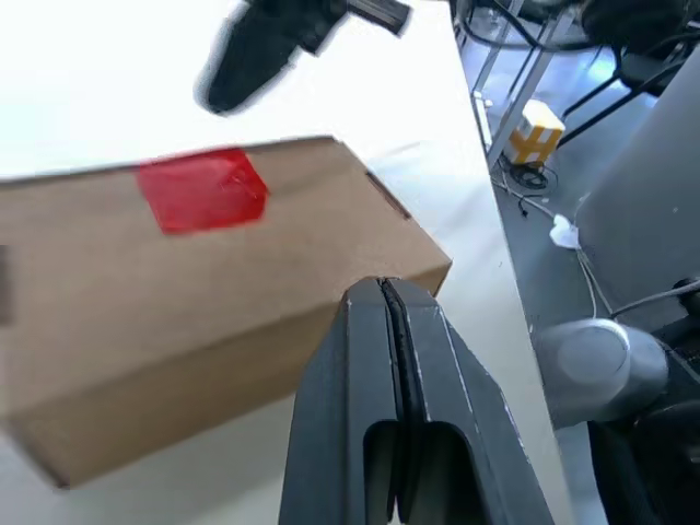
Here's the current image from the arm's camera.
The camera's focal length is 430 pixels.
<question>How far away from the viewer does pixel x=424, y=162 sit? A rough figure will do.</question>
<answer>Estimated at 316 mm.</answer>
<question>Which is farther away in this picture, pixel x=161, y=173 or pixel x=248, y=67?</question>
<answer>Pixel x=248, y=67 is the more distant one.</answer>
<question>distance from camera to pixel x=23, y=461? A rough figure will do.</question>
<answer>About 141 mm.</answer>
